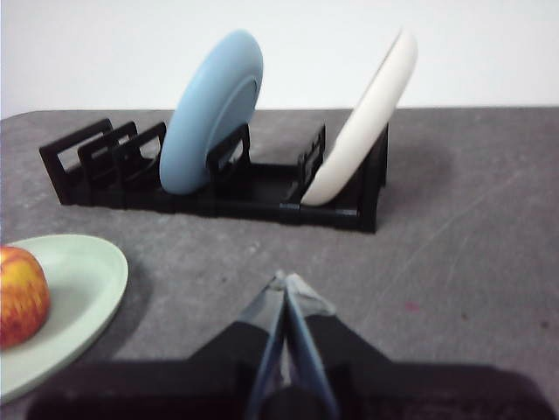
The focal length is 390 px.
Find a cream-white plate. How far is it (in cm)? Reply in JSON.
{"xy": [366, 122], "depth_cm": 32.4}
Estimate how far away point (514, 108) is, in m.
0.69
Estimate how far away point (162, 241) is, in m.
0.42
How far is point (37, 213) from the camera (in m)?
0.50
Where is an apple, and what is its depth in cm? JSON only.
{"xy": [18, 293], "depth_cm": 28.3}
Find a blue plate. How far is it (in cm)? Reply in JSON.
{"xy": [210, 110], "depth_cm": 37.2}
